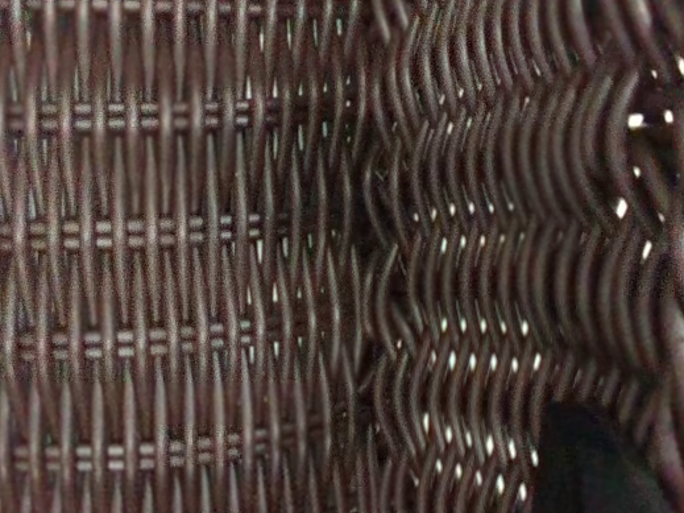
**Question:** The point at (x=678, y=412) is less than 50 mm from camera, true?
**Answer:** no

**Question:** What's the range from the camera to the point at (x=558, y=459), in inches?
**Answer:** 4.3 in

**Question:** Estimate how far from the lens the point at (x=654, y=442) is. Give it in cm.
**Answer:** 10.8 cm

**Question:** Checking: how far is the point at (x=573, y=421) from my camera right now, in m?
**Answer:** 0.116 m

